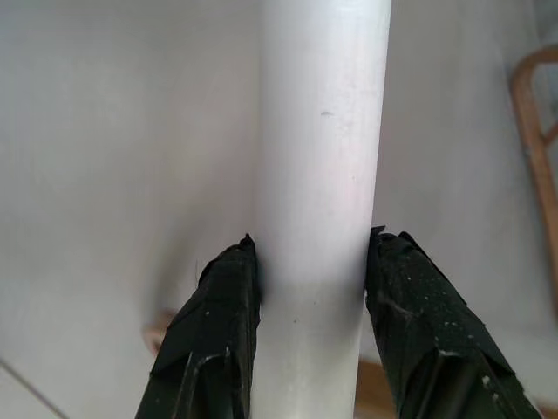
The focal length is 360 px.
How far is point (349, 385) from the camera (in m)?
0.099
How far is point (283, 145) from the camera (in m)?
0.084
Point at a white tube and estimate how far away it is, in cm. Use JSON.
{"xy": [324, 48], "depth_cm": 7.7}
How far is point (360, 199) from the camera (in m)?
0.086
